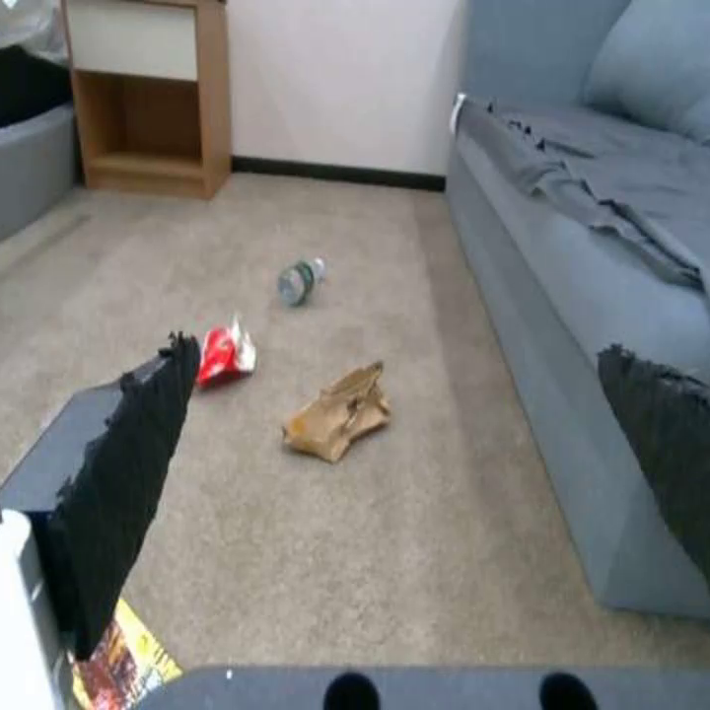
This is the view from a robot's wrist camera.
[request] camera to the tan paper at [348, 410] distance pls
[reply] It's 0.757 m away.
